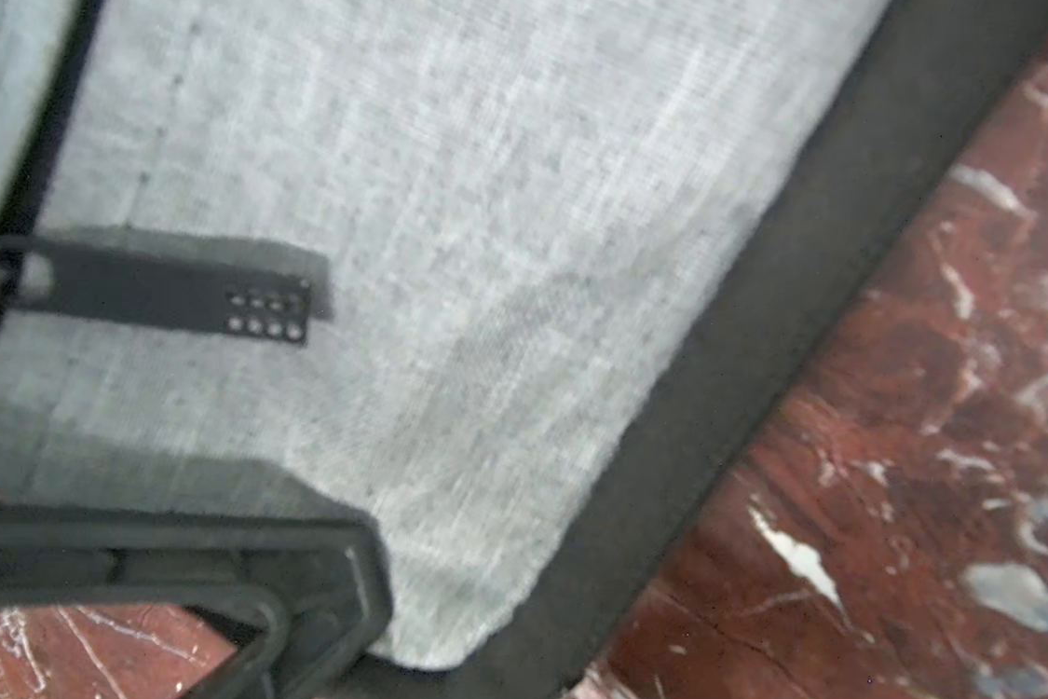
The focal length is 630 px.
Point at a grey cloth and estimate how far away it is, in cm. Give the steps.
Pixel: (479, 62)
Endpoints: (108, 5), (727, 266)
Size in pixels = √((727 − 108)² + (266 − 5)²) = 672 px
True size ≈ 8.1 cm
Distance = focal length × true size / size in pixels = 630 × 8.1 / 672 = 7.6 cm
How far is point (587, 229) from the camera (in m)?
0.077
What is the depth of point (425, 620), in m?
0.095
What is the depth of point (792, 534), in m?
0.093
